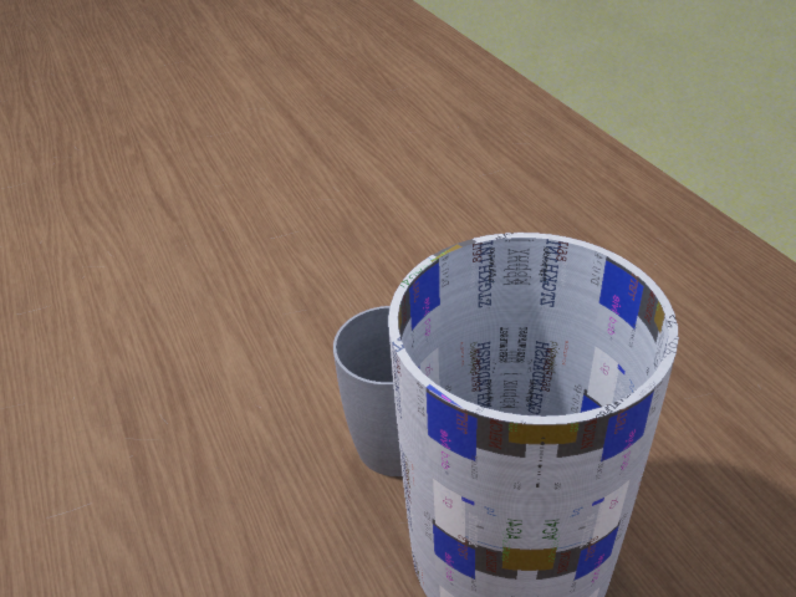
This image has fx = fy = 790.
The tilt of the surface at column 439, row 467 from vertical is 1°.
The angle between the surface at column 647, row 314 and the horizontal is 90°.
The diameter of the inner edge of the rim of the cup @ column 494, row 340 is 8.3 centimeters.
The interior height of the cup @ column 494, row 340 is 12.2 centimeters.
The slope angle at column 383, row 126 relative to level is 0°.
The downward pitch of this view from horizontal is 40°.
